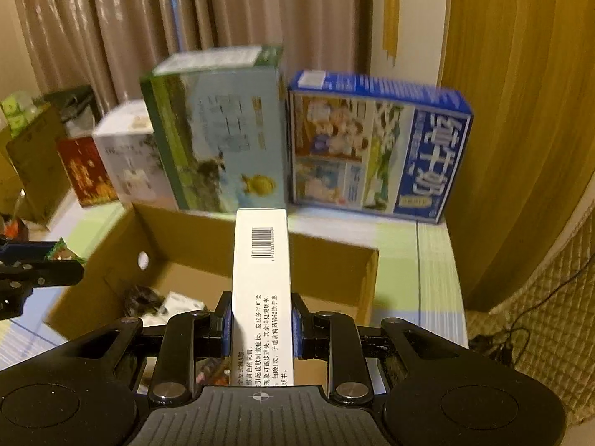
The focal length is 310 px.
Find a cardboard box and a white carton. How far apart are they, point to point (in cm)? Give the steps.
Cardboard box: pixel (375, 146), depth ≈ 44.1 cm
White carton: pixel (262, 349), depth ≈ 11.0 cm
Offset in the image plane ≈ 24.1 cm
Depth offset = 44.1 - 11.0 = 33.1 cm
Straight-line distance = √(offset in the image plane² + depth offset²) = √(24.1² + 33.1²) = 40.9 cm
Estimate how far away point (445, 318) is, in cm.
38.1
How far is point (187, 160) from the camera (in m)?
0.49
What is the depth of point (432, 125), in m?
0.39
